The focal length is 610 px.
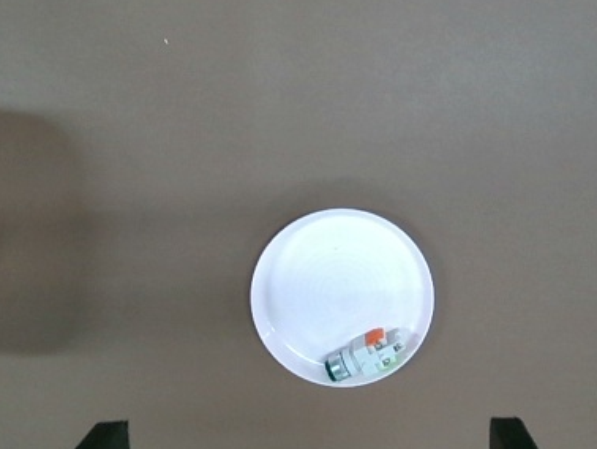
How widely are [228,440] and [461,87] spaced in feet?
1.46

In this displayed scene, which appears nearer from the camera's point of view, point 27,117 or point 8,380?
point 27,117

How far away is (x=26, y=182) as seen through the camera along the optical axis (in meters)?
0.65

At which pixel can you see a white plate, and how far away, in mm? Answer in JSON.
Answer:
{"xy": [334, 269], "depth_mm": 628}

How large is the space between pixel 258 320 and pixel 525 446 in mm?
512

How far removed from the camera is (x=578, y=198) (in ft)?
1.95

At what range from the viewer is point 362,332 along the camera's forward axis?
2.077 feet

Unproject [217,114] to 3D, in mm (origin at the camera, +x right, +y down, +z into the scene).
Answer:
(-80, -110, 620)

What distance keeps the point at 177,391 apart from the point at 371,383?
207mm

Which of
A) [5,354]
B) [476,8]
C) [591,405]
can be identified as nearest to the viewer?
[476,8]

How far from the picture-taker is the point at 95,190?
64.4 centimetres

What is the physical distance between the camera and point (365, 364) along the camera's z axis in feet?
2.01

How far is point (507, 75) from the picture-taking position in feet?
1.92

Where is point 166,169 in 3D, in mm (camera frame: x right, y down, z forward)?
(-133, -56, 634)

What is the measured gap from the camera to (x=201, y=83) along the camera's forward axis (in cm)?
61.6

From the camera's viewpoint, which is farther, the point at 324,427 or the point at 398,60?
the point at 324,427

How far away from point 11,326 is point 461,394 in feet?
1.58

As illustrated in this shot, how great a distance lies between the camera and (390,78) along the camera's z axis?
596 mm
